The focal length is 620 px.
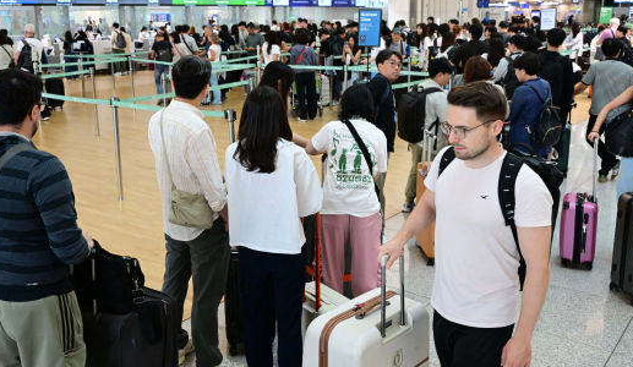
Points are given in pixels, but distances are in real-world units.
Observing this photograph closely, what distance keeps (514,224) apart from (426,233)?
8.97ft

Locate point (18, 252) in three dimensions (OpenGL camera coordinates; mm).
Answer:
(-1045, -243, -2193)

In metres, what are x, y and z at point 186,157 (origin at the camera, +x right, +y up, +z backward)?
(-0.59, 0.12, -2.84)

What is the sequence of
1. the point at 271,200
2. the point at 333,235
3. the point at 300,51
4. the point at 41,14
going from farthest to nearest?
1. the point at 41,14
2. the point at 300,51
3. the point at 333,235
4. the point at 271,200

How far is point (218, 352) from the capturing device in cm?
320

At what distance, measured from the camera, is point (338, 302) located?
2.99 meters

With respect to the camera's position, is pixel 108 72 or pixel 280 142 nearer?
pixel 280 142

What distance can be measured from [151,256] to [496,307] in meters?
3.42

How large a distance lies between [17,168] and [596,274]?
13.1 ft

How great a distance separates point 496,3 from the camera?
36731mm

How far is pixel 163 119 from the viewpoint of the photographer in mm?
2874

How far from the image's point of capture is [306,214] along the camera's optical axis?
275 centimetres

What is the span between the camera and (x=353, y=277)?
3.49m

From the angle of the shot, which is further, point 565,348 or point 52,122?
point 52,122

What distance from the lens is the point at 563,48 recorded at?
51.5 ft

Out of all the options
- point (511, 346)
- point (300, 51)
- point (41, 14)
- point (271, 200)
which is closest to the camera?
point (511, 346)

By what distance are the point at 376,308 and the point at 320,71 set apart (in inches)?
420

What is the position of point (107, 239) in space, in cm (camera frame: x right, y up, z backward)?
(-177, -47, -526)

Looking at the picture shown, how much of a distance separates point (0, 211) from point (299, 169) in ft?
3.78

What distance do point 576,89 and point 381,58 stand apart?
294 centimetres

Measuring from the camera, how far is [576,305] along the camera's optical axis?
13.3 ft

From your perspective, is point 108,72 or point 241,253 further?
point 108,72

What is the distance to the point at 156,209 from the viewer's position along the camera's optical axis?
19.9 ft
